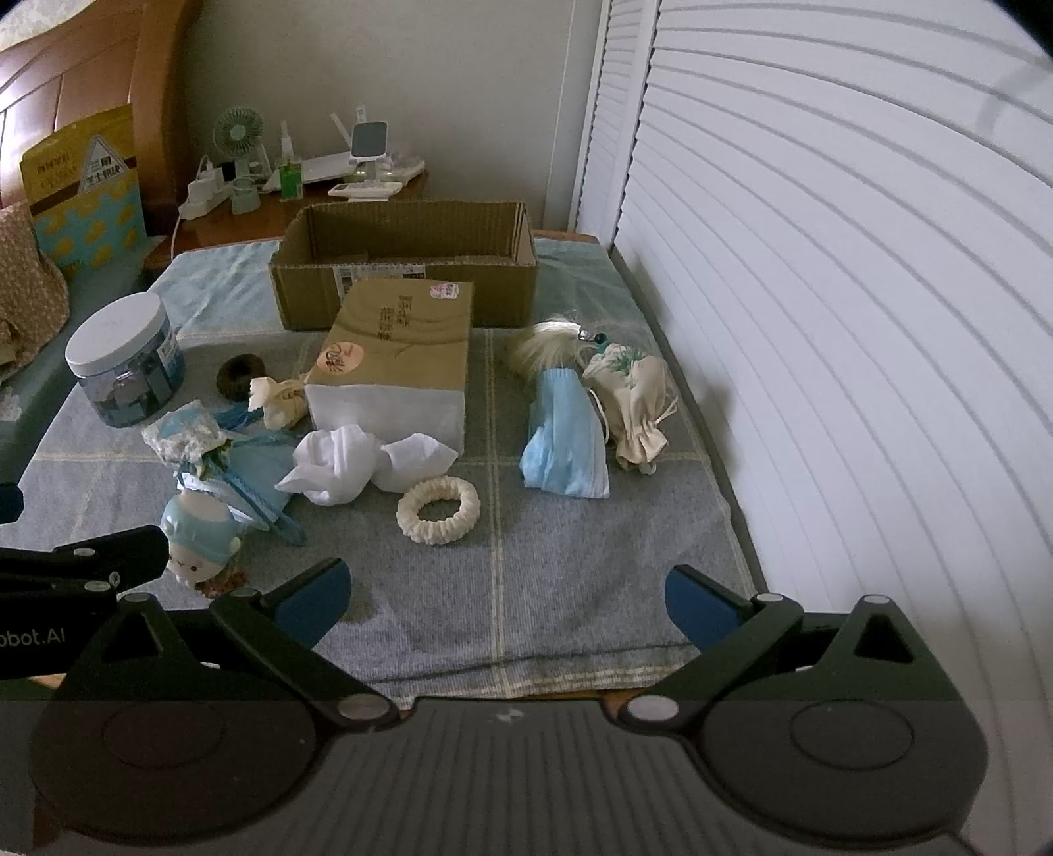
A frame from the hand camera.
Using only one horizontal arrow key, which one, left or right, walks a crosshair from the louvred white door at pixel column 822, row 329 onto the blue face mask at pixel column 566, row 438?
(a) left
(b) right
(a)
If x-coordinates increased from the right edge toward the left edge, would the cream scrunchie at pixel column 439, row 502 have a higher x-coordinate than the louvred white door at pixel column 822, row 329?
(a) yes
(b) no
(a)
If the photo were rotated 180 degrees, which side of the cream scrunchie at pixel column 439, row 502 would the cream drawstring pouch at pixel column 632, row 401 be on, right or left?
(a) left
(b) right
(a)
